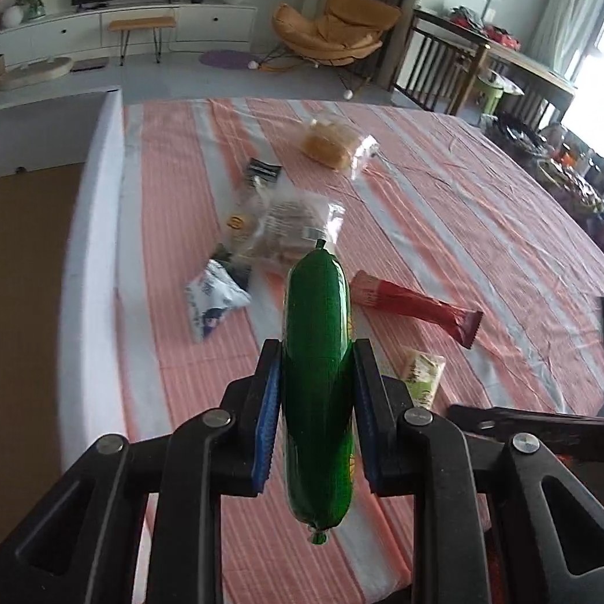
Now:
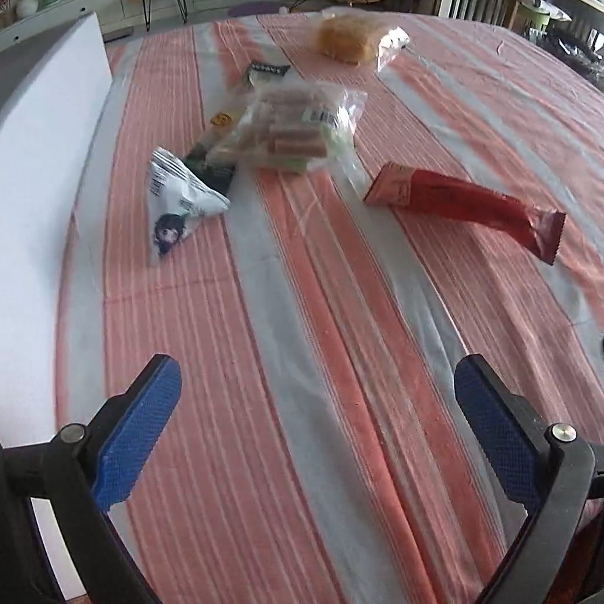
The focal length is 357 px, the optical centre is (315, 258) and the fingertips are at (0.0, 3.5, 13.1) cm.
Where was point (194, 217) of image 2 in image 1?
[229, 309]
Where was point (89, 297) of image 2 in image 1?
[146, 363]
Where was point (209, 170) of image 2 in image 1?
[234, 270]
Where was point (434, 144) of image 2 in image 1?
[392, 251]
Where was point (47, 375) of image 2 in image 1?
[122, 422]
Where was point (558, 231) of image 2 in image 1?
[476, 325]
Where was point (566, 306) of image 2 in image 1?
[480, 375]
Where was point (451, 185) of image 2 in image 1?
[404, 295]
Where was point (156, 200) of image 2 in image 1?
[206, 297]
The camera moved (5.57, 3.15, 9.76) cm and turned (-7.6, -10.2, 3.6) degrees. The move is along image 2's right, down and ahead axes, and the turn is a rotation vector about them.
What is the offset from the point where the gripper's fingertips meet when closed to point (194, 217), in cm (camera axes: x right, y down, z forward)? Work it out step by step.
Match in image 1: (229, 309)
Lens distortion: small
With the camera's turn undone = (229, 309) rotated by (7.6, 10.2, -3.6) degrees = (296, 264)
Shift in x = 296 - 194 = 102 px
Pixels from centre = 296 - 315 = -19 px
Depth = (focal length * move right - pixels from centre * move ahead) / shift = (357 * 5.57 - (-19) * 9.76) / 102 = (1988.49 - (-185.44)) / 102 = 2173.93 / 102 = 21.3 cm
Right of the camera ≈ -7.6 cm
Down from the camera ≈ -2.6 cm
Offset = (right, down, depth) - fingertips = (-7.6, -2.6, 21.3) - (0.0, 3.5, 13.1) = (-7.6, -6.1, 8.2) cm
Between the fingers? no
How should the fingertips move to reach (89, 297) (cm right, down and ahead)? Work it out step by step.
Match in image 1: (146, 363)
Lens distortion: too large to triangulate
Estimated depth ≈ 18.6 cm
Right of the camera ≈ -13.9 cm
Down from the camera ≈ 2.4 cm
Offset = (right, down, depth) - fingertips = (-13.9, 2.4, 18.6) - (0.0, 3.5, 13.1) = (-13.9, -1.1, 5.5) cm
Between the fingers? no
